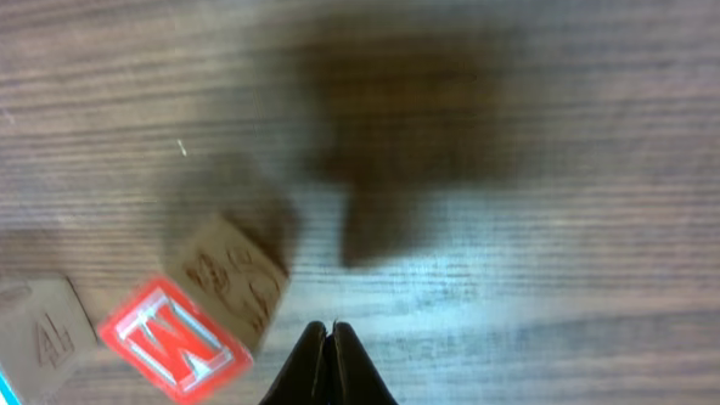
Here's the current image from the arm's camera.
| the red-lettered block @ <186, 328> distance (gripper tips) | 3.3 centimeters |
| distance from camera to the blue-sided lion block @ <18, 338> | 11.6 centimeters |
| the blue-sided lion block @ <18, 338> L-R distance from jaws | 9.1 centimeters left |
